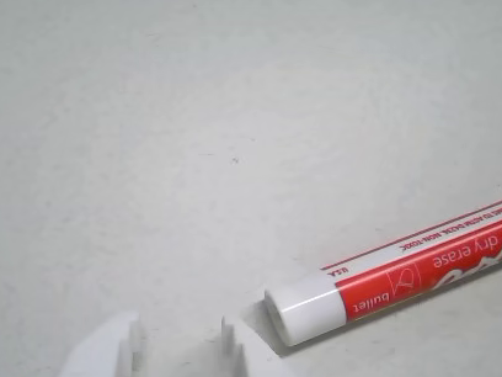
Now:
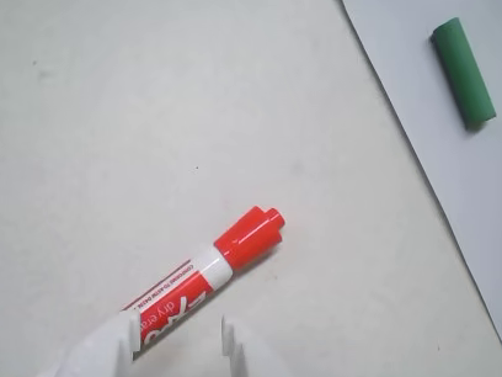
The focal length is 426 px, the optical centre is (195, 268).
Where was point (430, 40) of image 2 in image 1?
out of view
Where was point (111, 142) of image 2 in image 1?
[431, 40]
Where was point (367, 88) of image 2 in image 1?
out of view
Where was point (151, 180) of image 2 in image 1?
[470, 95]
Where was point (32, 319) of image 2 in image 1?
[273, 223]
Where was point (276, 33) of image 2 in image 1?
out of view
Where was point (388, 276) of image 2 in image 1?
out of view
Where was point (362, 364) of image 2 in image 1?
out of view
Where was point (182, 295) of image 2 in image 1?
out of view
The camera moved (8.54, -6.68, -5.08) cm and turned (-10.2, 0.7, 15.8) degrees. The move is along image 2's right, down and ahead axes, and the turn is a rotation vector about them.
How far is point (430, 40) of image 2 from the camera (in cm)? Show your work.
Match in image 1: out of view, so can't triangulate
Depth by eye: about 17.0 cm
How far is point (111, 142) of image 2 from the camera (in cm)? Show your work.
Match in image 1: (431, 40)
Lens distortion: small
With the camera's turn undone = (431, 40) rotated by (10.2, -0.7, -15.8) degrees = (365, -133)
Disparity in y = -133 - 142 = -275 px
Pixels from centre = -133 - 268 = -401 px
Depth = (focal length * move down - pixels from centre * move ahead) / disparity = (426 * (-6.68) - (-401) * (-5.08)) / (-275) = (-2845.68 - 2037.08) / (-275) = -4882.76 / (-275) = 17.8 cm
